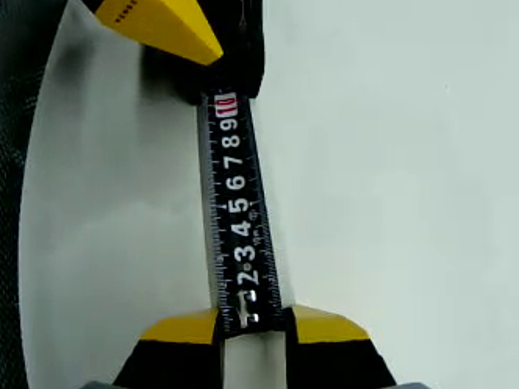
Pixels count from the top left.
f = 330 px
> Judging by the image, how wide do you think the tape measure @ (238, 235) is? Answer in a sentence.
I'd say 2.5cm.
